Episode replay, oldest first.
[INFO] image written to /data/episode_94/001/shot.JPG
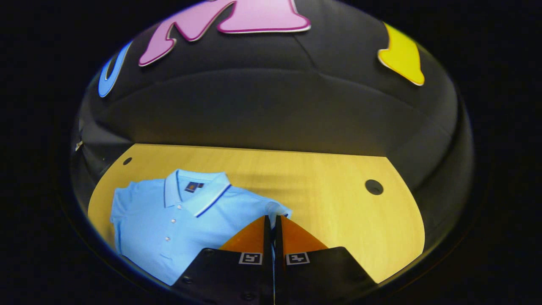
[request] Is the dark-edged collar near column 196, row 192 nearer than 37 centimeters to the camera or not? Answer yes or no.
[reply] Yes
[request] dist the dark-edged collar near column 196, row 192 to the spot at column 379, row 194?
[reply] 41.9 centimeters
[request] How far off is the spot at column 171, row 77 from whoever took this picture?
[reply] 18.8 centimeters
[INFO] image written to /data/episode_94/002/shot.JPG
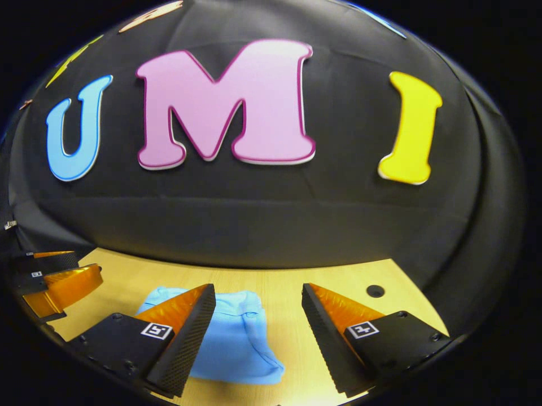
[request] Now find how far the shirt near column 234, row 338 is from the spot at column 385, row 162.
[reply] 49.7 centimeters
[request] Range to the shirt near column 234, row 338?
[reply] 24.5 centimeters
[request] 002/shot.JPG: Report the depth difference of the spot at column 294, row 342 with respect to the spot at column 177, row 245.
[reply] -16.6 centimeters
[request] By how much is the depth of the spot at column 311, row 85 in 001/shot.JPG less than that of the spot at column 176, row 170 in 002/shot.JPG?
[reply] 8.7 centimeters
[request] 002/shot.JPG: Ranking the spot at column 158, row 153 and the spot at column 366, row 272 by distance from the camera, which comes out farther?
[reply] The spot at column 366, row 272
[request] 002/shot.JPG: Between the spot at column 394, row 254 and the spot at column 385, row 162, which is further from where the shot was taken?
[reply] The spot at column 394, row 254
